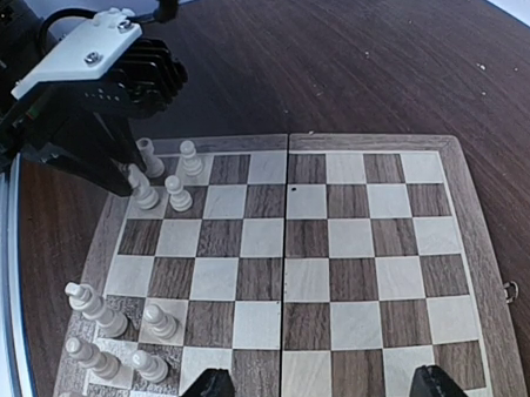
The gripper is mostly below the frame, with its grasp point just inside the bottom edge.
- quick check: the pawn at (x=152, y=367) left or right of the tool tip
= left
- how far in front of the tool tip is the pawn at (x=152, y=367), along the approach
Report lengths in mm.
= 69
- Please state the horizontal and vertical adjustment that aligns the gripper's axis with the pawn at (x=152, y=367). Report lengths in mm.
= left by 92 and down by 86
